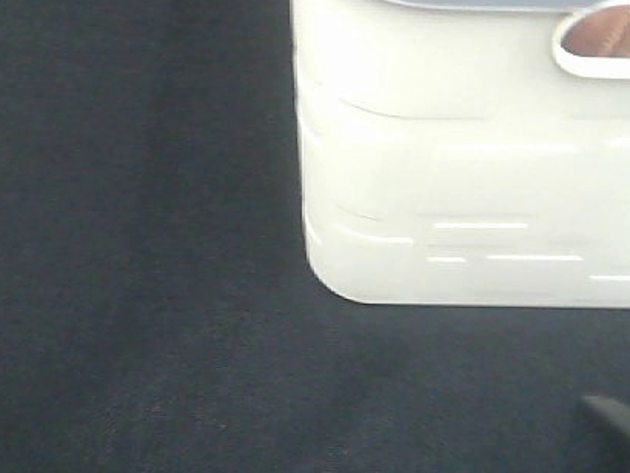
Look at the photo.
Length of the straight line joining the spot at (x=13, y=76) and the spot at (x=94, y=224)? (Unit: centimeters) 10.1 centimeters
How far away from the viewer does the spot at (x=276, y=276) sit? (Unit: centimeters) 31.6 centimeters
How far back from the lens is the spot at (x=94, y=224)? (Unit: centimeters) 32.6 centimeters
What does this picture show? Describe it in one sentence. A glossy white plastic bin with rounded corners and a cut-out handle, partly in view on a dark surface, with something reddish-brown visible through the handle hole.
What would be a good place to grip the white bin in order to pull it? By the cut-out handle near its rim.
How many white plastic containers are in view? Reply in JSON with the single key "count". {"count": 1}
